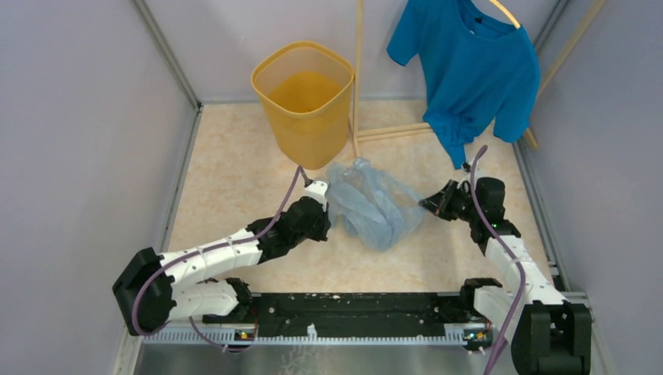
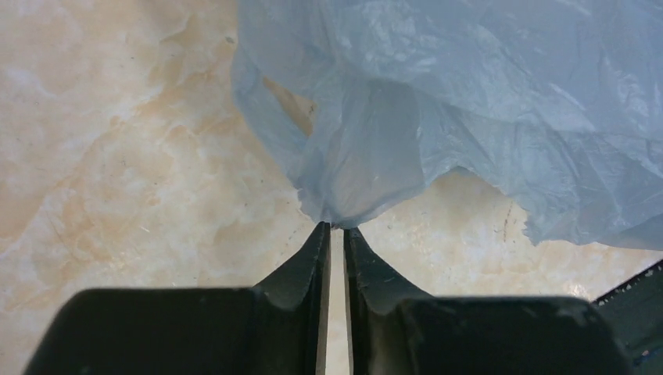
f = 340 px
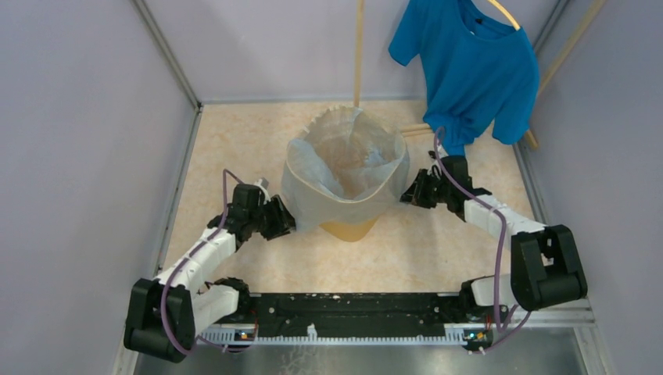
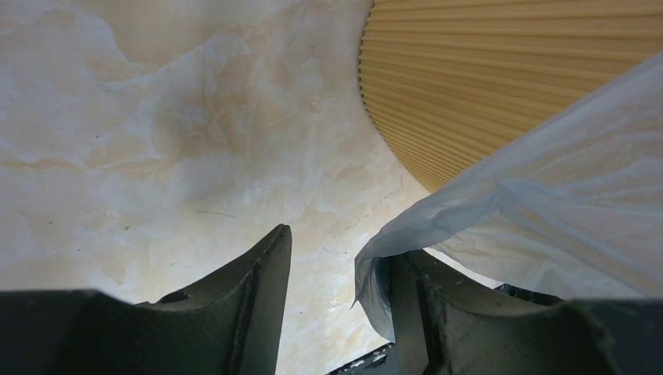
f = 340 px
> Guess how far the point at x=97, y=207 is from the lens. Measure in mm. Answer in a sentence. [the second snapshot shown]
The depth at the point at x=97, y=207 is 203 mm.
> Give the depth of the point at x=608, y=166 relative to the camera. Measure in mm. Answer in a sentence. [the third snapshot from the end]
The point at x=608, y=166 lies at roughly 166 mm from the camera.
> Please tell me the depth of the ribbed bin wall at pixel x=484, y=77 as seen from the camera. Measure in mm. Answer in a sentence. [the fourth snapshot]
The ribbed bin wall at pixel x=484, y=77 is at a depth of 120 mm.
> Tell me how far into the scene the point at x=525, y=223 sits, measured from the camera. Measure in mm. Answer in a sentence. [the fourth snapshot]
Looking through the camera, the point at x=525, y=223 is about 97 mm away.
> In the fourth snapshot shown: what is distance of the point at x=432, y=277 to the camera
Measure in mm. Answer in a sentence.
The range from the camera to the point at x=432, y=277 is 87 mm.
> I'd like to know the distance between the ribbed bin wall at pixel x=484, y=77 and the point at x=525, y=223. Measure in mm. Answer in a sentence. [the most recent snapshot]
A string stretched from the ribbed bin wall at pixel x=484, y=77 to the point at x=525, y=223 would measure 55 mm.
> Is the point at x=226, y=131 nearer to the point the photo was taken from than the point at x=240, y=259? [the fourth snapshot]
No
